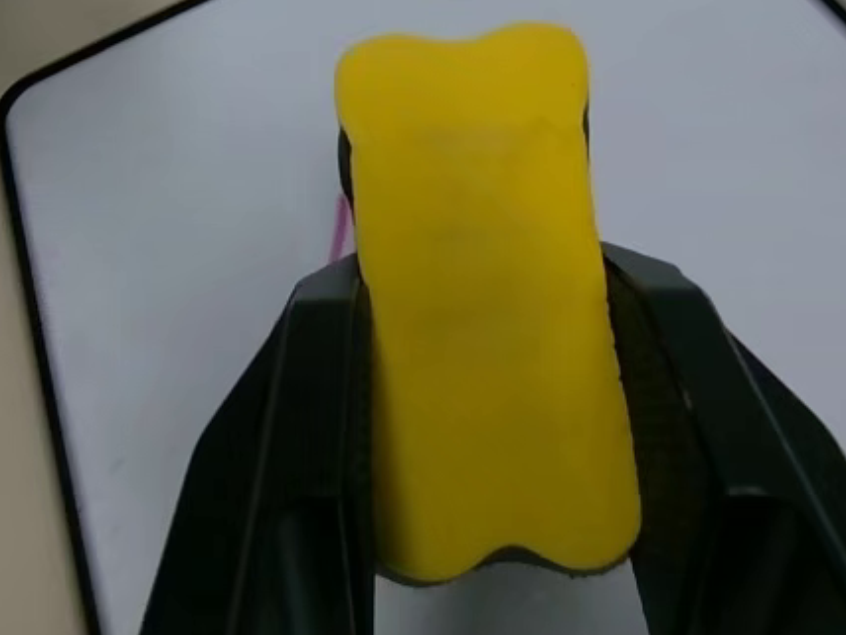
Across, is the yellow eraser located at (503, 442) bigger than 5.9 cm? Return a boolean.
false
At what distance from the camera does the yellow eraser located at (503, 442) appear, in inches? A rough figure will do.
3 in
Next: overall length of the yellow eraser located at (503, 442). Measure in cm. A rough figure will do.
6 cm
